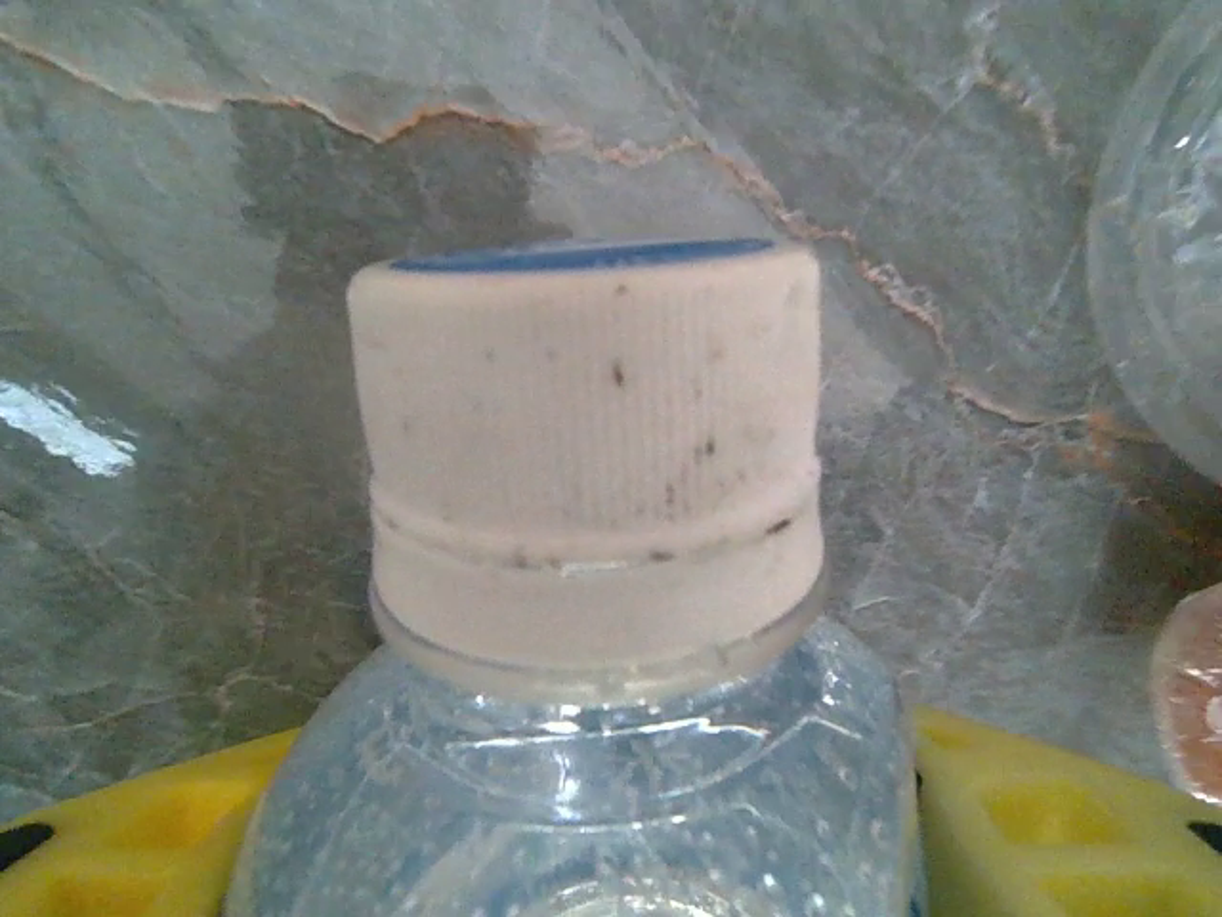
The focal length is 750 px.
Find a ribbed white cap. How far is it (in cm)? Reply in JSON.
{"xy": [587, 415], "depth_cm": 5.7}
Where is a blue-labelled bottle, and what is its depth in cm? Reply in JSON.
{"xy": [608, 717], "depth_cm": 6.3}
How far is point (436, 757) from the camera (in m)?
0.064
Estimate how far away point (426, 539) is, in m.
0.064
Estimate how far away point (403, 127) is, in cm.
7.5
